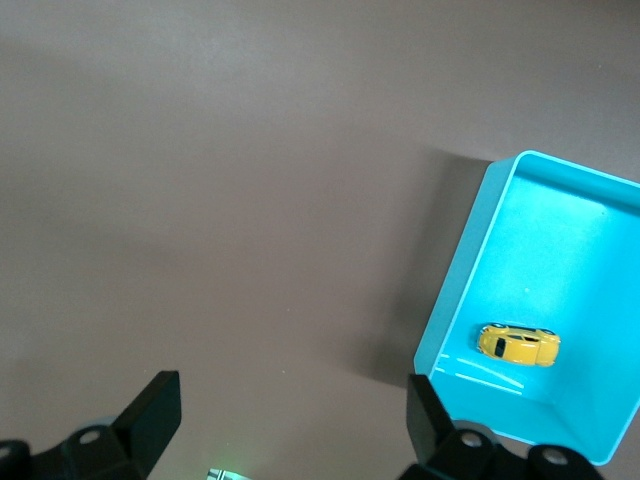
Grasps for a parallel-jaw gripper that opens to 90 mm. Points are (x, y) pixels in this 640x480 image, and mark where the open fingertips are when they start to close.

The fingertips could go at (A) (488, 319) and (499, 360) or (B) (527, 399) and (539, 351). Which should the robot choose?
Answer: A

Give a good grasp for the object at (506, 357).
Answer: [[509, 369], [520, 311]]

